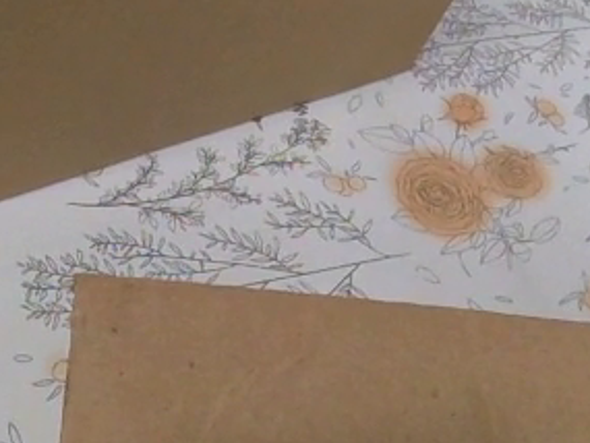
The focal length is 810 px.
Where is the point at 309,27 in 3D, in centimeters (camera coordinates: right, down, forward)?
(0.5, -7.5, 31.9)

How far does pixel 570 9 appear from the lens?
46.9cm

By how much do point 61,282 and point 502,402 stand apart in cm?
20.7

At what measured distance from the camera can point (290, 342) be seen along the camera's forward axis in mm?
109

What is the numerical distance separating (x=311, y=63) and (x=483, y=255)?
0.108 meters

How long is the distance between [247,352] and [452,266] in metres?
0.248

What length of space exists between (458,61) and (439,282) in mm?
134

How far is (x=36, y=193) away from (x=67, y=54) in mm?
74

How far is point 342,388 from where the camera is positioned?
0.352ft

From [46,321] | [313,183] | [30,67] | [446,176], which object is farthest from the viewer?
[446,176]

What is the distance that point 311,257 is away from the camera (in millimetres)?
326

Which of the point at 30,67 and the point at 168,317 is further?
the point at 30,67

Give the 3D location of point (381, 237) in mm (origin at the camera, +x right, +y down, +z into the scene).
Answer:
(35, 7, 342)

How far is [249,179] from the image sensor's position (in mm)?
339

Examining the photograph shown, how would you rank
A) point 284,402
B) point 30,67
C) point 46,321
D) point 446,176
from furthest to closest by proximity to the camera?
point 446,176
point 46,321
point 30,67
point 284,402

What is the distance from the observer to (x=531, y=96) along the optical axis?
418 mm

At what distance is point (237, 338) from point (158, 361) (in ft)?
0.037

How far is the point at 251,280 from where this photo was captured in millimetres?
311

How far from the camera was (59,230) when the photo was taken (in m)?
0.299

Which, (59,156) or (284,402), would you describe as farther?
(59,156)

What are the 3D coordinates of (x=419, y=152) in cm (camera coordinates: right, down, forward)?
(5.5, -3.1, 37.5)

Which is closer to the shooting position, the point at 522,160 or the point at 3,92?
the point at 3,92

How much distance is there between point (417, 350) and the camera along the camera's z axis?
0.114 meters
